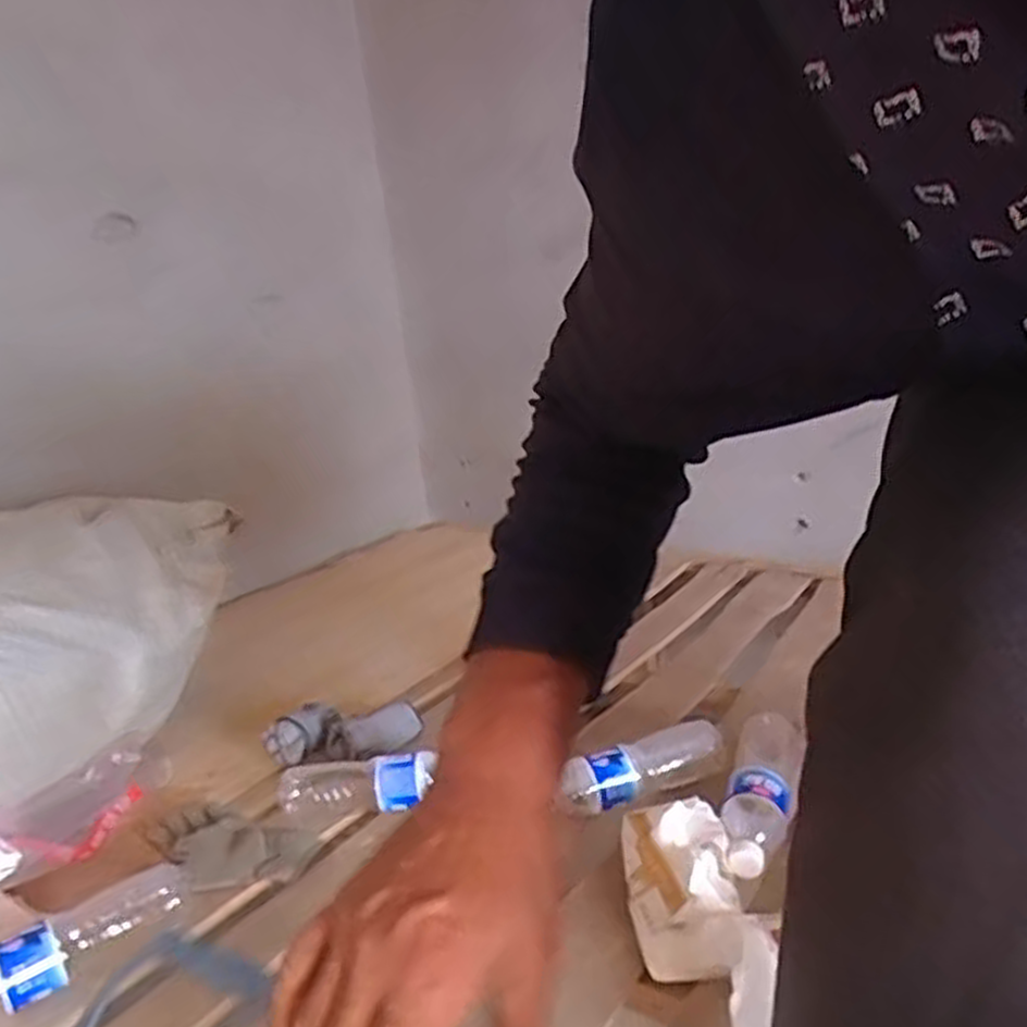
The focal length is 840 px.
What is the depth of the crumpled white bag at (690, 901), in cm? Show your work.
Endpoints: (662, 804), (702, 982)
True span ≈ 16.7 cm
Span in pixels = sqrt((702 - 662)^2 + (982 - 804)^2) = 182 px
Depth = focal length * true span / span in pixels = 840 * 16.7 / 182 = 77.1 cm
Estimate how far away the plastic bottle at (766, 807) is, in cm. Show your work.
Endpoints: (782, 715), (739, 880)
True span ≈ 17.9 cm
Span in pixels = sqrt((782 - 739)^2 + (880 - 715)^2) = 171 px
Depth = focal length * true span / span in pixels = 840 * 17.9 / 171 = 87.9 cm
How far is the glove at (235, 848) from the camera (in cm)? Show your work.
Endpoints: (162, 854), (315, 835)
True span ≈ 17.6 cm
Span in pixels = sqrt((315 - 162)^2 + (854 - 835)^2) = 154 px
Depth = focal length * true span / span in pixels = 840 * 17.6 / 154 = 96.0 cm
